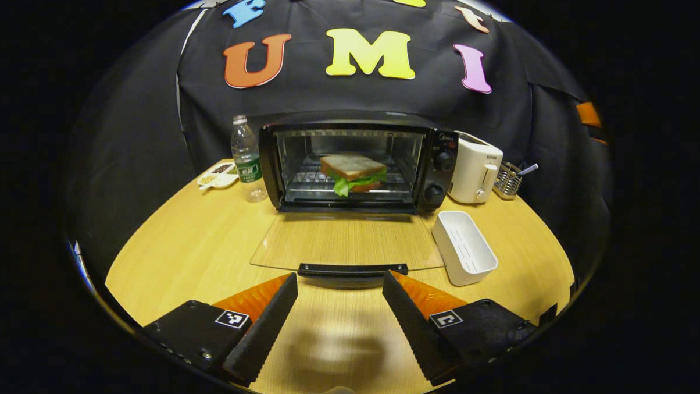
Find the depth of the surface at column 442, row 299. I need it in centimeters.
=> 9.0cm
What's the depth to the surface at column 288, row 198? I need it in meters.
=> 0.339m
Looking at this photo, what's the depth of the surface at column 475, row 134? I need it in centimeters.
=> 64.9cm
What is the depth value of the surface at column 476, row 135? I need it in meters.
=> 0.651m
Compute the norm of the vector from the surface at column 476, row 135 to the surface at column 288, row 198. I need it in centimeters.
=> 82.1cm
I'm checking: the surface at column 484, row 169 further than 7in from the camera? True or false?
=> True
